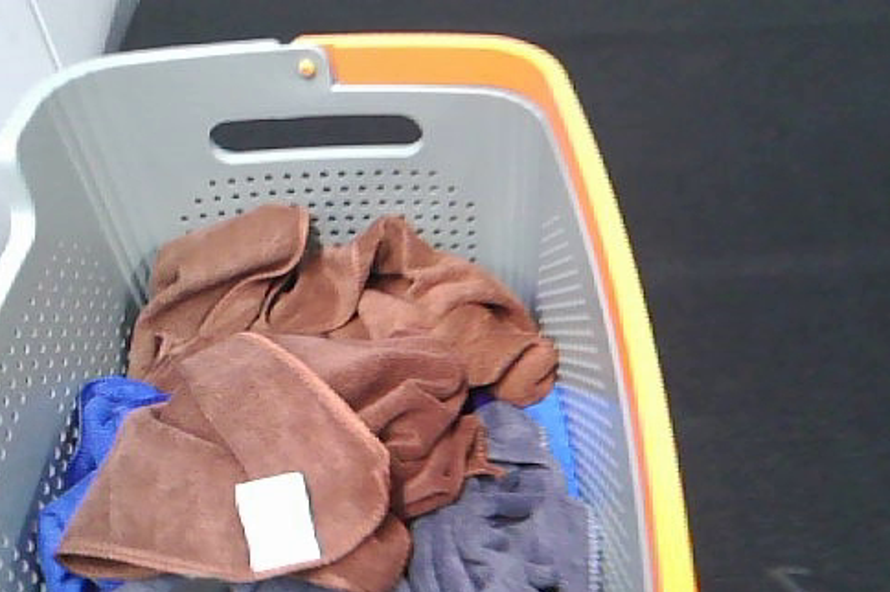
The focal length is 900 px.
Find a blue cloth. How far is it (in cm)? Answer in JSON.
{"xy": [109, 399], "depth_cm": 45.9}
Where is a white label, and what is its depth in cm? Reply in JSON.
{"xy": [271, 504], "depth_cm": 35.8}
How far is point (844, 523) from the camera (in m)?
0.494
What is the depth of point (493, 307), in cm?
51.0
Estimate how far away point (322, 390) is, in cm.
38.8
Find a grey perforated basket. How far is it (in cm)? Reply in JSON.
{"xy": [116, 170], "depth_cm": 49.1}
